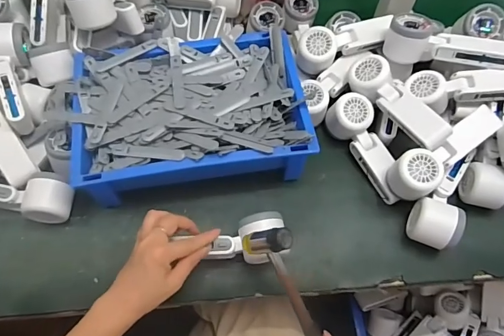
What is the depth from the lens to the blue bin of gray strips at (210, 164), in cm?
54.3
